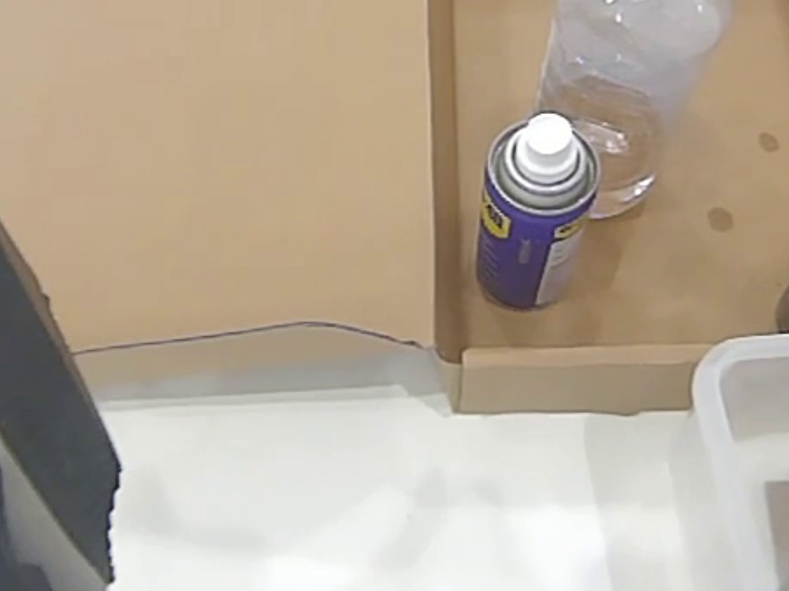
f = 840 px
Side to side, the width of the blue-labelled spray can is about 4.1 centimeters.
